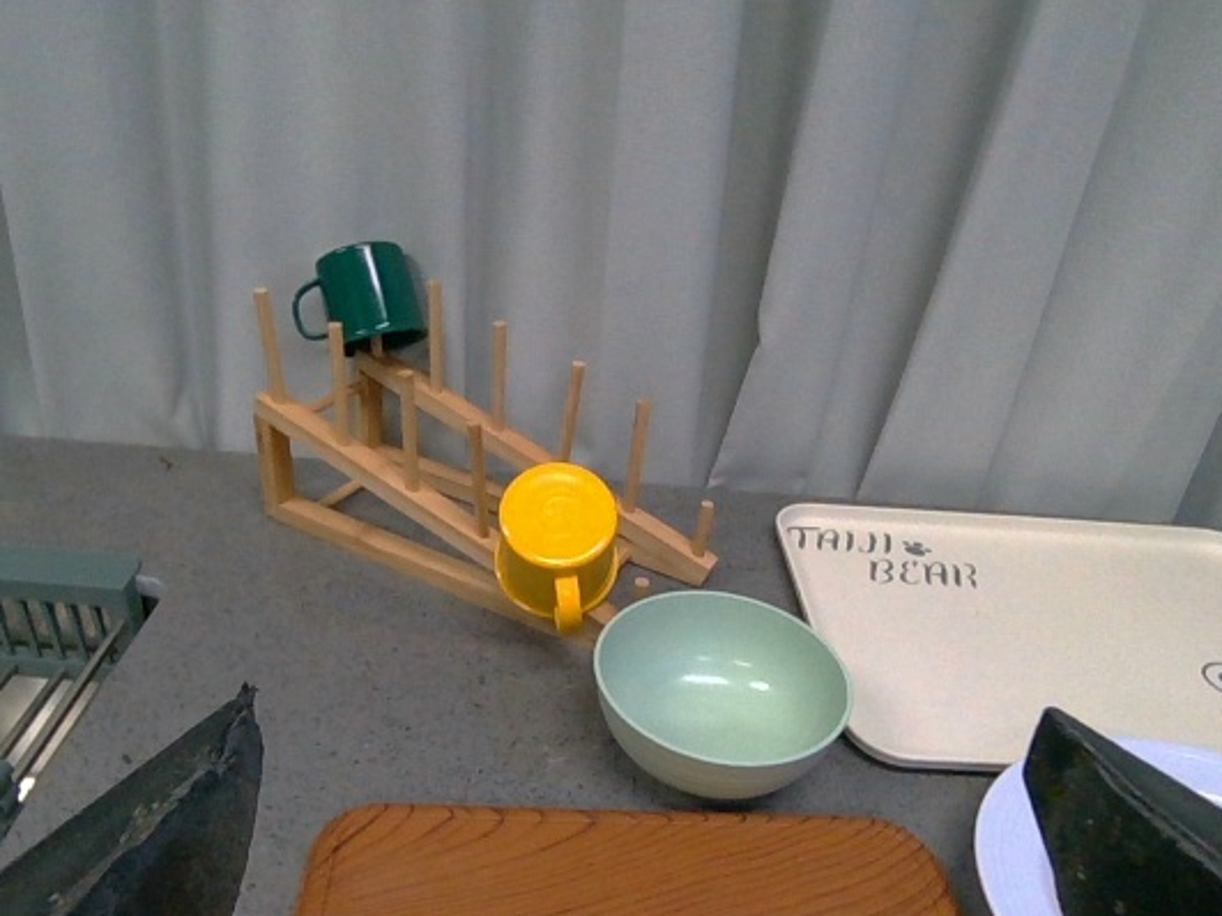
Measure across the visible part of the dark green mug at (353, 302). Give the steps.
Real size ~ 7.0 cm
Opposite edges: (340, 249), (364, 343)
Size in the image = sqrt((364 - 340)**2 + (343 - 249)**2) = 97 px
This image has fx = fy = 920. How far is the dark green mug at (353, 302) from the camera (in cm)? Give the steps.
Depth = focal length * real size / size in the image = 920 * 7.0 / 97 = 66.4 cm
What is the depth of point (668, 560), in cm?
65.8
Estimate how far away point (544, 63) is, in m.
0.610
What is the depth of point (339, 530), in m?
0.670
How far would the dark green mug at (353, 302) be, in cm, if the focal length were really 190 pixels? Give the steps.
Depth = focal length * real size / size in the image = 190 * 7.0 / 97 = 13.7 cm
